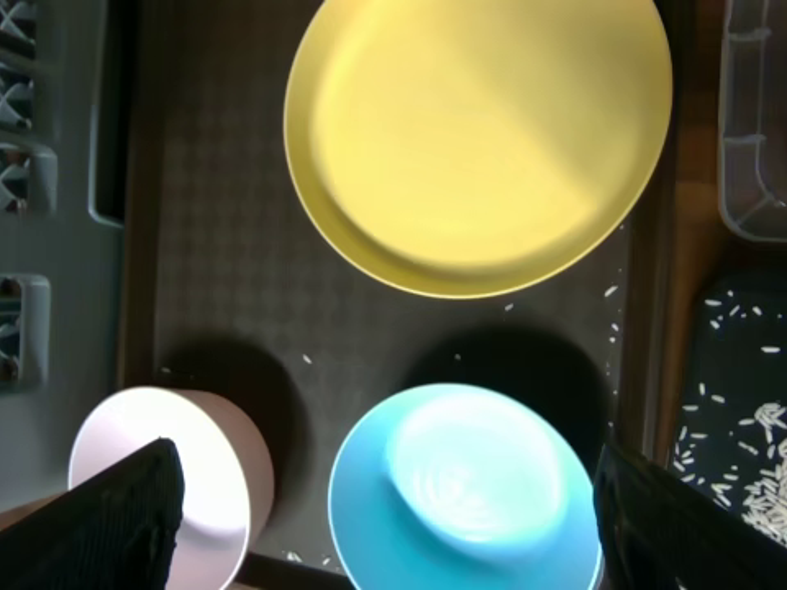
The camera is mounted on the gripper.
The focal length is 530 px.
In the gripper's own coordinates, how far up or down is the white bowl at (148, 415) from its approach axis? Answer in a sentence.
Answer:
For the arm to point straight at the white bowl at (148, 415), its up/down shift in the end effector's frame is 119mm down.
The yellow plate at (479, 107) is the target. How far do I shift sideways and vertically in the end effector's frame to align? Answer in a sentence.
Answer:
The alignment correction needed for the yellow plate at (479, 107) in gripper coordinates is 48mm to the right and 45mm up.
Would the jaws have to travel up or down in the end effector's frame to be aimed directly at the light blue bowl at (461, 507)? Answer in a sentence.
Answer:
In the gripper's own frame, pointing straight at the light blue bowl at (461, 507) requires the gripper to move down.
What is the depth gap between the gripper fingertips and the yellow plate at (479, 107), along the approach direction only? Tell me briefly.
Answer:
Looks like 213mm.
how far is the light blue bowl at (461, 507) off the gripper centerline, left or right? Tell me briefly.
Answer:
Something like 40mm to the right.
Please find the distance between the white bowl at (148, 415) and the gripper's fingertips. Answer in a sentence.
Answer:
The fingertips are 250mm from the white bowl at (148, 415).
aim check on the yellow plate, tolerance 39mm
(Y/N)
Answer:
N.
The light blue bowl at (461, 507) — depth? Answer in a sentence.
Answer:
The light blue bowl at (461, 507) sits about 274mm away.
